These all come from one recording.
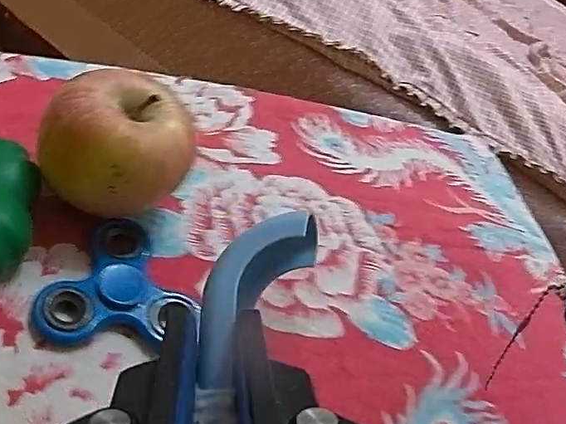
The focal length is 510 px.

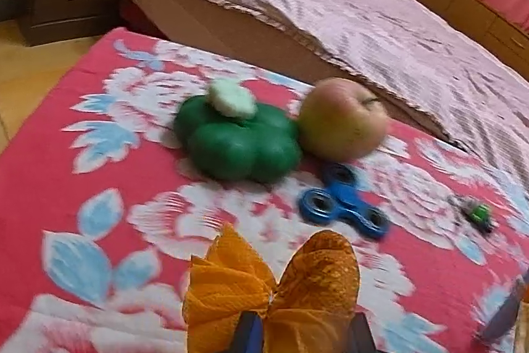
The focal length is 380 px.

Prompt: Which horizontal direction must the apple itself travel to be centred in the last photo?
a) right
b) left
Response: b

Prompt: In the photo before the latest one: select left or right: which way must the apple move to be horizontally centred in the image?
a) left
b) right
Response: b

